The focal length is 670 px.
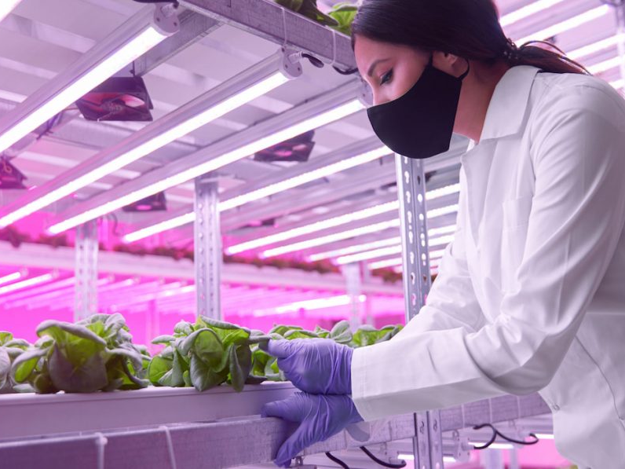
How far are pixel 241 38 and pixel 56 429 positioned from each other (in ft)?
7.53

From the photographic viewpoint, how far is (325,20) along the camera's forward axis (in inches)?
88.8

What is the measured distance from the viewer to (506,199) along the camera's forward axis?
151cm

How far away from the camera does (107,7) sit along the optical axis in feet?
9.09

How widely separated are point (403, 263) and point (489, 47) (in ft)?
3.14

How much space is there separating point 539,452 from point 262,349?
24.9 feet

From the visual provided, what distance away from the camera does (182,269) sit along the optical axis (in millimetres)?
6625

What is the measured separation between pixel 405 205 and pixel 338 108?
522 mm

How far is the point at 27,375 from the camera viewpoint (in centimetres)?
140

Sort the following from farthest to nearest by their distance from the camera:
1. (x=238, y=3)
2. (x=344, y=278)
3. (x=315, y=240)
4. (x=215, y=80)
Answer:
(x=344, y=278) > (x=315, y=240) > (x=215, y=80) > (x=238, y=3)

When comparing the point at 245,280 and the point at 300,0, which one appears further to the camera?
the point at 245,280

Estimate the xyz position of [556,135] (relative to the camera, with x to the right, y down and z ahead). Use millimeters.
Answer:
(472, -192, 1311)

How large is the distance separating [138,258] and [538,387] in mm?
5362

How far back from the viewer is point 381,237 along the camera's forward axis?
20.8 feet

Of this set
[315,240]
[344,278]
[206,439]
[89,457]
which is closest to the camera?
[89,457]

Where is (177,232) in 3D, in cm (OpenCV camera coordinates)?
(-131, -2, 654)

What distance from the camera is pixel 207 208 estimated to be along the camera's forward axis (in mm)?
4125

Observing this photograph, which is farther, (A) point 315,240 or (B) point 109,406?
(A) point 315,240

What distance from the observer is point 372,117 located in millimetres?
1722

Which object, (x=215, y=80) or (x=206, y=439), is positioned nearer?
(x=206, y=439)

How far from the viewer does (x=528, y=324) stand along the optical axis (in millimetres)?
1276

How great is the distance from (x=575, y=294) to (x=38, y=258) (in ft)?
17.3

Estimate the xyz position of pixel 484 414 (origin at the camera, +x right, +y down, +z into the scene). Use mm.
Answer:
(607, 637, 2391)
